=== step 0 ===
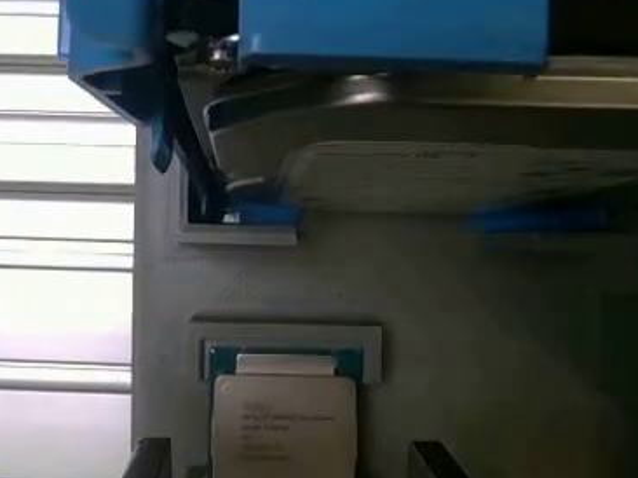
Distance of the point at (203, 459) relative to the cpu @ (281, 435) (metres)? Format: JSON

{"value_m": 0.028}

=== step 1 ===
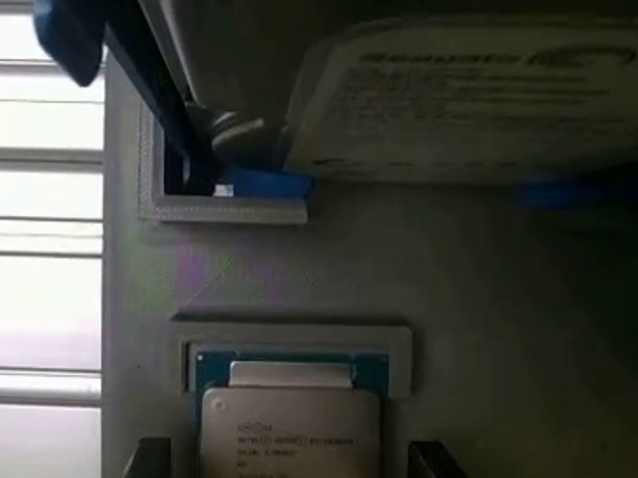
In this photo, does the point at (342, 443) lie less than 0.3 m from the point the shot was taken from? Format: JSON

{"value": true}

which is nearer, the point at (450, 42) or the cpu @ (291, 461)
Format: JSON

{"value": "point at (450, 42)"}

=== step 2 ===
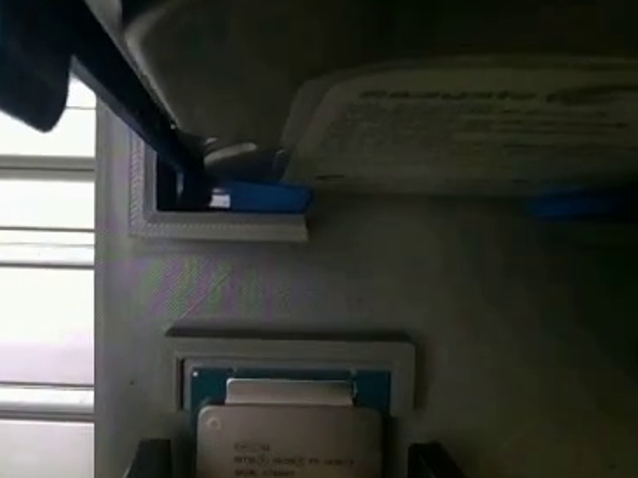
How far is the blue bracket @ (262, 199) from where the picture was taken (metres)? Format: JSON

{"value_m": 0.156}

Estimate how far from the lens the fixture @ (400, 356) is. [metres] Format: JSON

{"value_m": 0.158}

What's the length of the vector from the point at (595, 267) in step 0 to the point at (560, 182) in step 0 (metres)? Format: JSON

{"value_m": 0.099}

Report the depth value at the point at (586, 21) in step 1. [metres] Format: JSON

{"value_m": 0.050}

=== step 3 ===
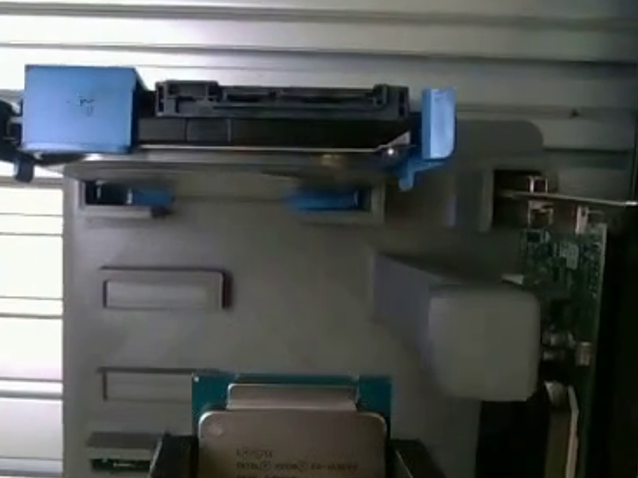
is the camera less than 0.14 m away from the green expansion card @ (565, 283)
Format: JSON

{"value": false}

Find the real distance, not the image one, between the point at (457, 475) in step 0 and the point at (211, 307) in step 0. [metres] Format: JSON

{"value_m": 0.101}

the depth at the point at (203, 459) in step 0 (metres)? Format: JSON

{"value_m": 0.207}

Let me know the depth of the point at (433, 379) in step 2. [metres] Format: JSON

{"value_m": 0.169}

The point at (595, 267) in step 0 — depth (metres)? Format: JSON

{"value_m": 0.221}

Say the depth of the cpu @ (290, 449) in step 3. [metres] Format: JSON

{"value_m": 0.133}

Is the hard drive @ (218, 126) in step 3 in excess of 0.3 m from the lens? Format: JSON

{"value": false}

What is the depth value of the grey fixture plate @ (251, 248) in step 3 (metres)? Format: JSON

{"value_m": 0.313}

